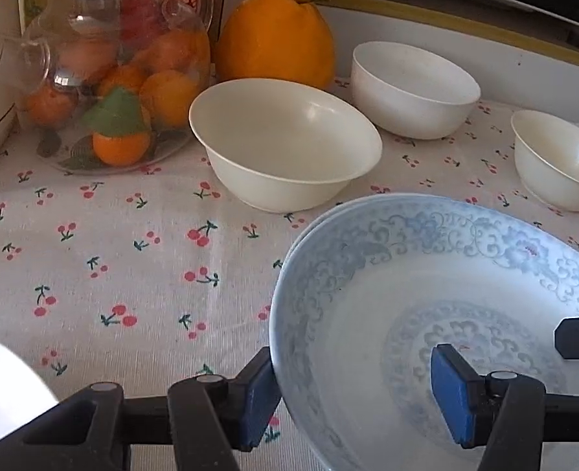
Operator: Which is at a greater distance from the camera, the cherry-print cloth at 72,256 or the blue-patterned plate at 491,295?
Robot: The farther one is the cherry-print cloth.
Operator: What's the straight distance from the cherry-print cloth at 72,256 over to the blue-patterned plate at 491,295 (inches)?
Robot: My estimate is 8.2 in.
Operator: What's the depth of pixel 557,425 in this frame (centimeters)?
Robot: Roughly 8.1 cm.
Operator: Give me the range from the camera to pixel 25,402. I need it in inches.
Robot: I'd estimate 6.0 in.
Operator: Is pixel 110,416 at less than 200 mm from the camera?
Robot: Yes.
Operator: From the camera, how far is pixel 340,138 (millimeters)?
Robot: Around 309 mm.
